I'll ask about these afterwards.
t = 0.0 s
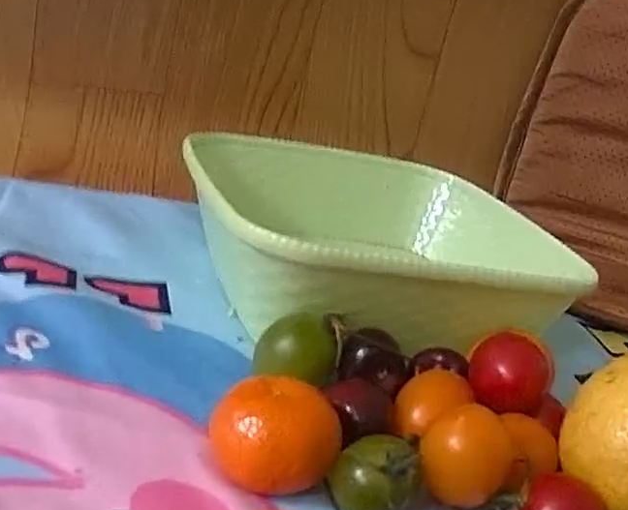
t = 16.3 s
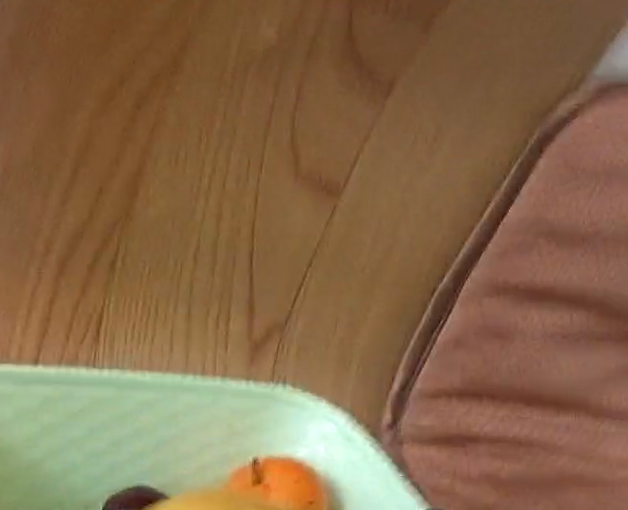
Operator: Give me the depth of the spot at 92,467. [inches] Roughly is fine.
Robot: 9 inches or so.
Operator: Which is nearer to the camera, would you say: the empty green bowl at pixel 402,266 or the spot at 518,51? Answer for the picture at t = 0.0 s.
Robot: The empty green bowl at pixel 402,266, by the look of it.
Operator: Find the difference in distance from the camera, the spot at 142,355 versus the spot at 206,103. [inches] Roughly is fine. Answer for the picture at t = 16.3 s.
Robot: 2 inches behind.
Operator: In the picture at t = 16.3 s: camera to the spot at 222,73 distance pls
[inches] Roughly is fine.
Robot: 11 inches, roughly.
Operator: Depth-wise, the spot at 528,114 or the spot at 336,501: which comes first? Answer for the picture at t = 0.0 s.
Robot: The spot at 336,501 sits closer.
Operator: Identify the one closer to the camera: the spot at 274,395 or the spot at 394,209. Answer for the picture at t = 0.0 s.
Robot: The spot at 274,395 sits closer.
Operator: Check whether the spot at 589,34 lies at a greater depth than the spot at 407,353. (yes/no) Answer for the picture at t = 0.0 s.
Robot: Yes
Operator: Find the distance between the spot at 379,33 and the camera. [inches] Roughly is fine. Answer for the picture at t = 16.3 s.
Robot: Around 11 inches.
